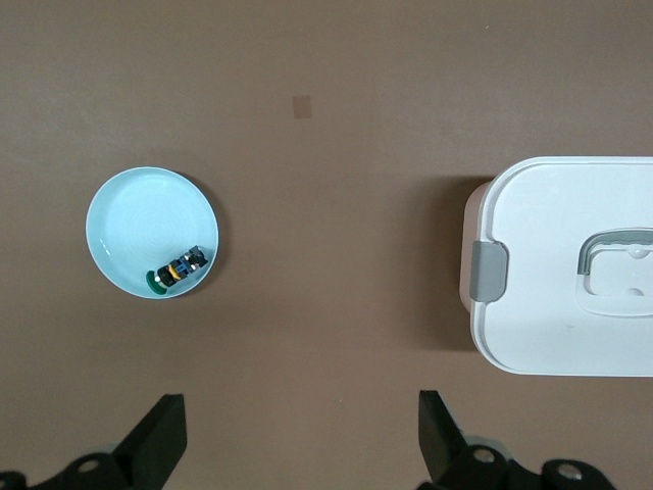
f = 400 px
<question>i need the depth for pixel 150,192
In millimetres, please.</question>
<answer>553 millimetres.</answer>
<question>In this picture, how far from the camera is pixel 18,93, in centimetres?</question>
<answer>53.7 centimetres.</answer>
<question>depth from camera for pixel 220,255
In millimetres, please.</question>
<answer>572 millimetres.</answer>
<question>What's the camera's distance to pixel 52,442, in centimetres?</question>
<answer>62.5 centimetres.</answer>
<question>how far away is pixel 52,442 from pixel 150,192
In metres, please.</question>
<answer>0.437 metres.</answer>
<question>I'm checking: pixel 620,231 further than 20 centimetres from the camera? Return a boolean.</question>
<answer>True</answer>
